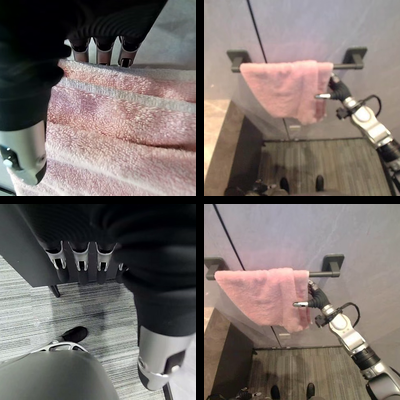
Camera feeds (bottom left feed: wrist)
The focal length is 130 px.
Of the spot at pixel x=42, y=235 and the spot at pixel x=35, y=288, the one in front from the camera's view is the spot at pixel x=42, y=235.
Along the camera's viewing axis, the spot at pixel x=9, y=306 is 25 in out.
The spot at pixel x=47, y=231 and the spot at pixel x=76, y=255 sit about 3 in from each other.
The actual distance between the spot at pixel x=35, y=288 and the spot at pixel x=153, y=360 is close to 27 in.
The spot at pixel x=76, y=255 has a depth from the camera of 6 in.
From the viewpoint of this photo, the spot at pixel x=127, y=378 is 24 in away.
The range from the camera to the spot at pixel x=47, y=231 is 3 in.
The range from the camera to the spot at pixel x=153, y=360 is 3 in.
